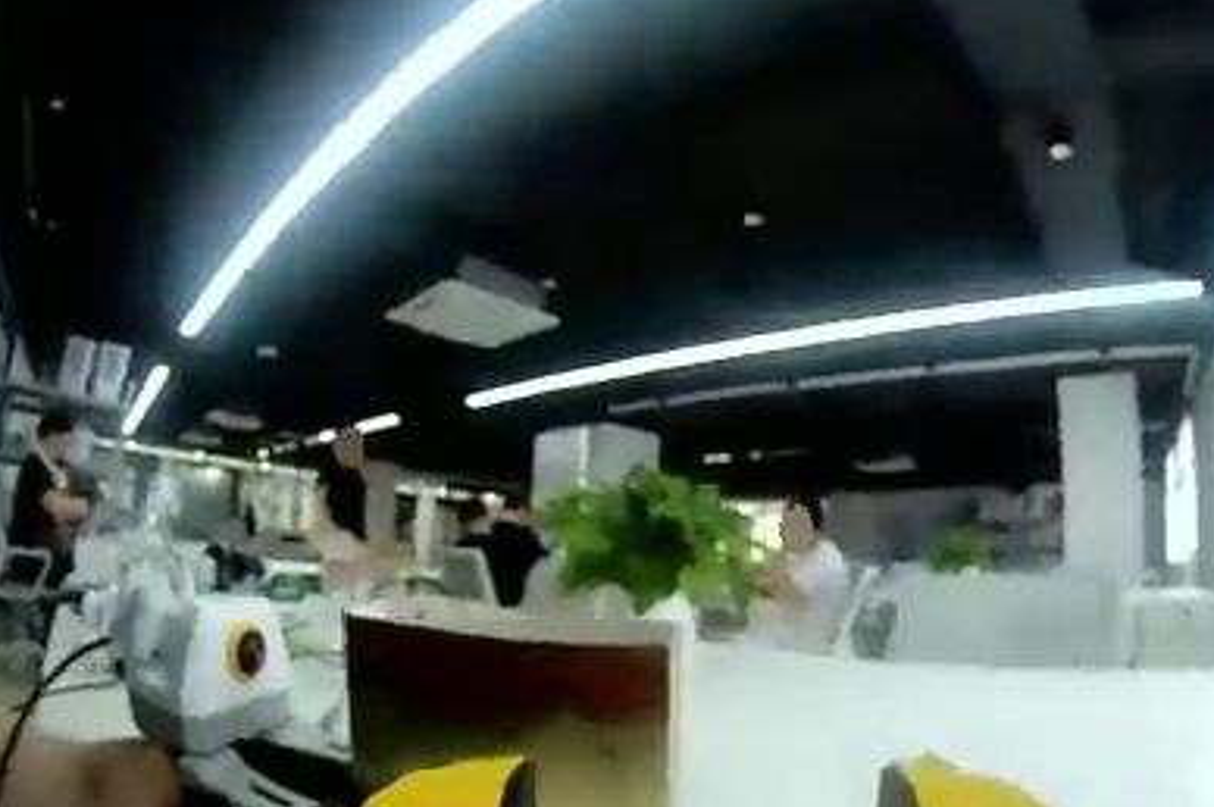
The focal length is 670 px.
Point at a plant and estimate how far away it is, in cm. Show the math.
Position in the image: (655, 533)
Endpoints: (562, 545), (753, 534)
Size in pixels = sqrt((753 - 562)^2 + (545 - 534)^2) = 191 px
Actual size: about 29.3 cm
Depth = focal length * actual size / size in pixels = 670 * 29.3 / 191 = 102.8 cm
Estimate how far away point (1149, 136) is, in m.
2.41
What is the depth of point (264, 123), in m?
2.41
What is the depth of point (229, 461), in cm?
497.6
